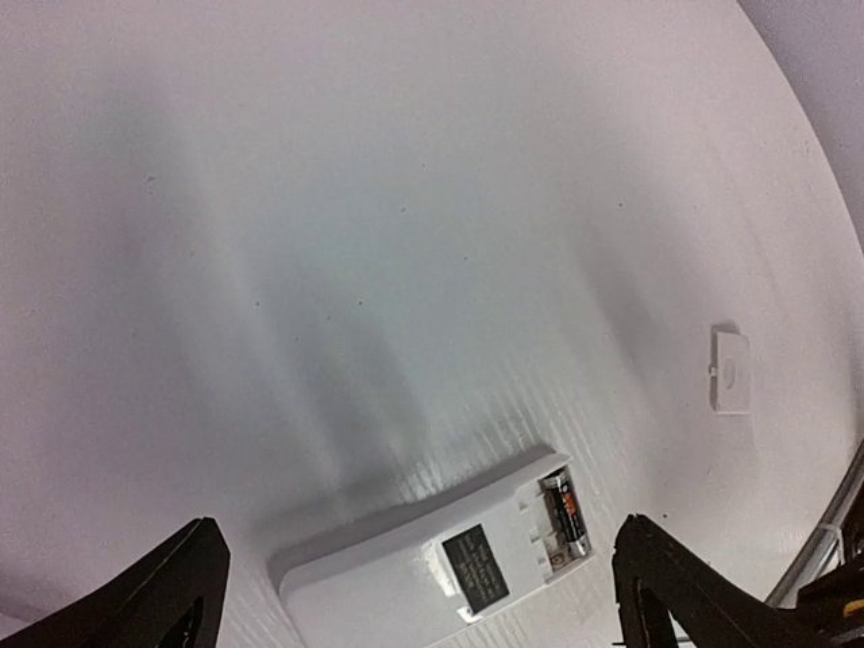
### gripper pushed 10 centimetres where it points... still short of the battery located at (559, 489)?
no

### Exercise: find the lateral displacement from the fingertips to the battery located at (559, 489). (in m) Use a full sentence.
To line the gripper up with the battery located at (559, 489), it needs to move 0.060 metres right.

